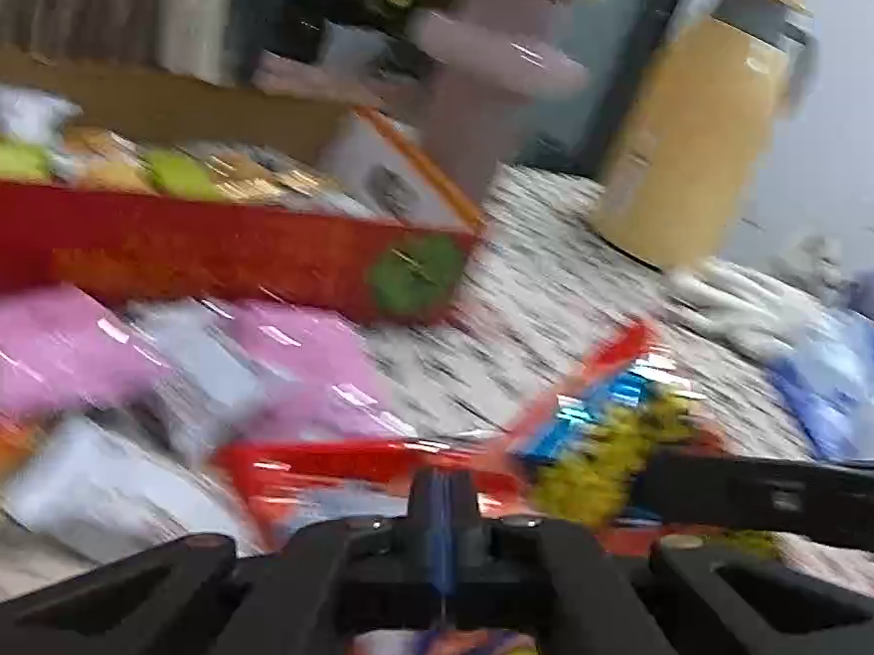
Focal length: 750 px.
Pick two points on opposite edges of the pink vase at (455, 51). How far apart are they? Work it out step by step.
Actual span ≈ 12.3 cm
Opposite edges: (416, 17), (525, 112)
Apparent span = √((525 - 416)² + (112 - 17)²) = 145 px
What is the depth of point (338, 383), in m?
0.334
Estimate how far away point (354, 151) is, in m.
0.570
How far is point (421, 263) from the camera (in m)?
0.415
